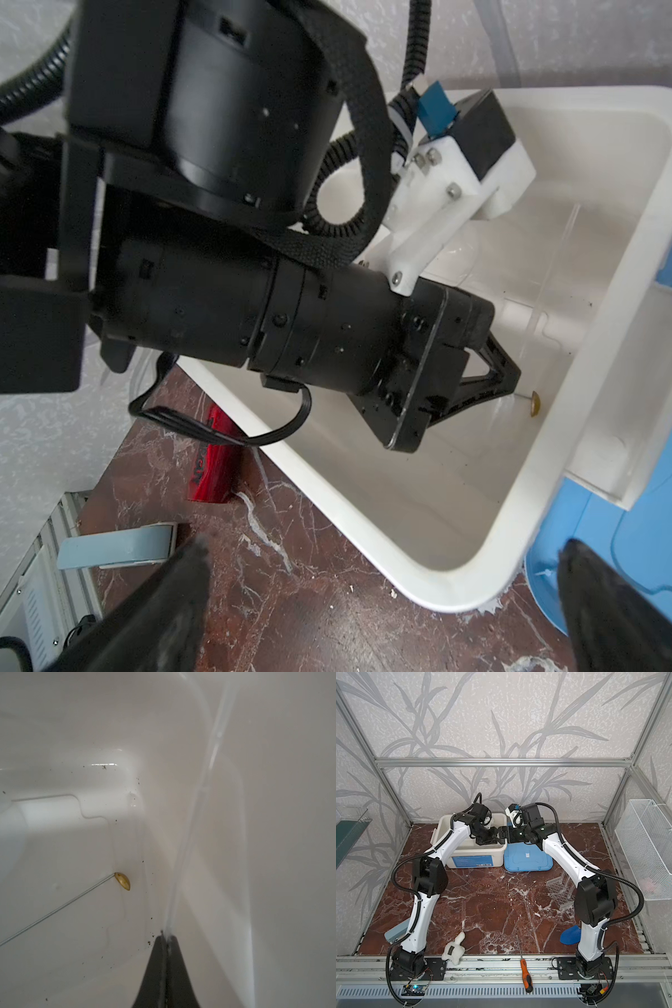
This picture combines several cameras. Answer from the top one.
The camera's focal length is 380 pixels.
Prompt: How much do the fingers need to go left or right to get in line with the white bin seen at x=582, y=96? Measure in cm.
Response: Looks like 10.6 centimetres to the right.

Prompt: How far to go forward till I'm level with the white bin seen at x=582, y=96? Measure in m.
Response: 0.161 metres forward.

